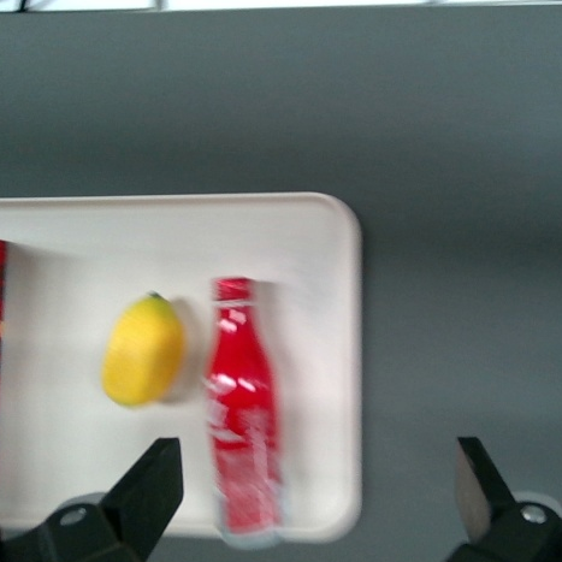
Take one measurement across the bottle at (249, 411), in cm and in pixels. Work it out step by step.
Physical span: about 4.8 cm
Endpoints: (208, 415), (276, 410)
Apparent span = sqrt((276 - 208)^2 + (415 - 410)^2) = 68 px
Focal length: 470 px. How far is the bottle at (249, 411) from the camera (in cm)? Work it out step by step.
Distance = focal length * physical span / apparent span = 470 * 4.8 / 68 = 33.2 cm
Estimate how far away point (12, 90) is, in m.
0.399
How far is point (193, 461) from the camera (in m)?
0.379
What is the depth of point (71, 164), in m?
0.394
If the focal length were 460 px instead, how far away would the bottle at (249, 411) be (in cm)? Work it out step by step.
Distance = focal length * physical span / apparent span = 460 * 4.8 / 68 = 32.5 cm
